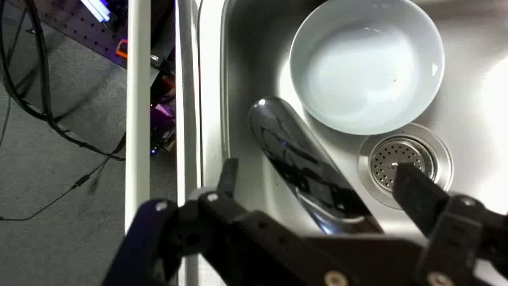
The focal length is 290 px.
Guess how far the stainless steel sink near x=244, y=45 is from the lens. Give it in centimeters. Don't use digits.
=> thirty-seven centimetres
